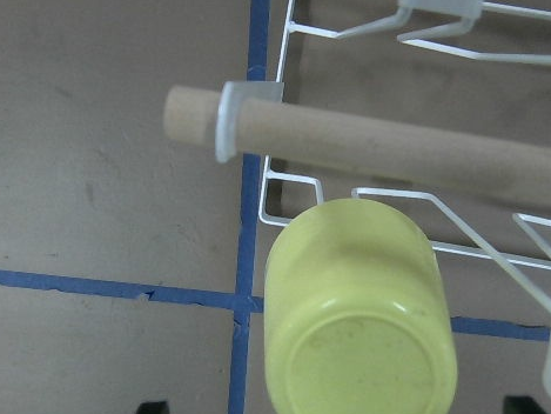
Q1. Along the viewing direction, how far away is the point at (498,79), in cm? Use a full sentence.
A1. From where the picture was taken, the point at (498,79) is about 29 centimeters away.

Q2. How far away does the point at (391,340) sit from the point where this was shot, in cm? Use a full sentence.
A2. The point at (391,340) sits 15 centimeters from the camera.

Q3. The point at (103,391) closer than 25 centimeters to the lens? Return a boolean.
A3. false

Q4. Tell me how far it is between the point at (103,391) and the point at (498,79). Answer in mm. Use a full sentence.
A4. The actual distance between the point at (103,391) and the point at (498,79) is close to 298 millimeters.

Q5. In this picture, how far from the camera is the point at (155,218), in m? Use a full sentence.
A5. Measured from the camera, the point at (155,218) is 0.32 meters away.

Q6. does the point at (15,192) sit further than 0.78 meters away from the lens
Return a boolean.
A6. false

